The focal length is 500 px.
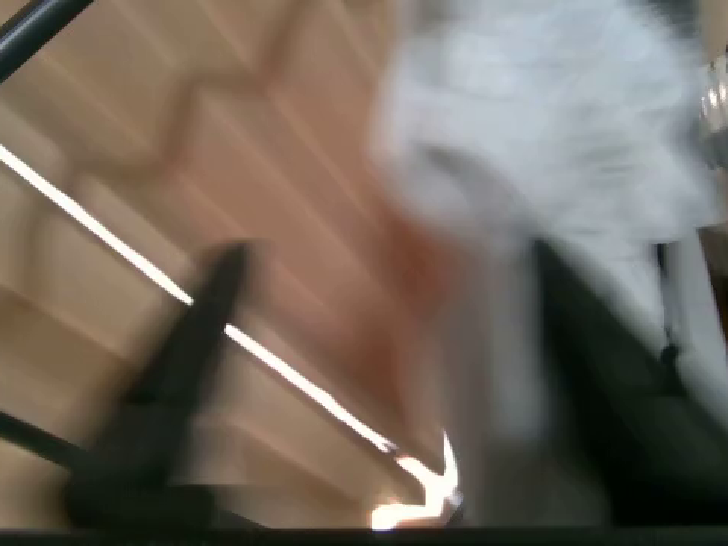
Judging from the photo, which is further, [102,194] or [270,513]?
[270,513]

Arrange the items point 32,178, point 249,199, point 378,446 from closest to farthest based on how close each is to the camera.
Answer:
point 32,178 < point 249,199 < point 378,446

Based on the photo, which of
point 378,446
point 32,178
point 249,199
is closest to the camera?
point 32,178

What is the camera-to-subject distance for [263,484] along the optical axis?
85.4 cm

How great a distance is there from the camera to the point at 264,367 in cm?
77.0

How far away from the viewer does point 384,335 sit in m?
0.921

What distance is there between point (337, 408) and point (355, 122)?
19.67 inches

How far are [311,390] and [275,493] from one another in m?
0.206

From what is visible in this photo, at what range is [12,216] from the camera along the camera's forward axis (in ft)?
1.603

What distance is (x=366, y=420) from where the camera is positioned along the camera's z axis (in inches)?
37.94

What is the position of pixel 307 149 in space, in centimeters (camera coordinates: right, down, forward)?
(-8.2, -17.6, 70.0)

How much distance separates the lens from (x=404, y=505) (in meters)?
1.132

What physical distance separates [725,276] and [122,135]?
3.531 feet

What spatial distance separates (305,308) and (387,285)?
0.537 ft

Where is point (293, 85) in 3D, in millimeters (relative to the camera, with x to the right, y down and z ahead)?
(-94, -249, 655)

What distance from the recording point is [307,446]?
903 mm

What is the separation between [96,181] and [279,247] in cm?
27.3

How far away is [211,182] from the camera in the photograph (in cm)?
63.5

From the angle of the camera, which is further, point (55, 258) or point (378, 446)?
point (378, 446)

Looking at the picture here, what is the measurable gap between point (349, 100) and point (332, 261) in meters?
0.244

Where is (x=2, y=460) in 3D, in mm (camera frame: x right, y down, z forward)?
(-441, 229, 588)

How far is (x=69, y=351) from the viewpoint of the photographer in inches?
23.05
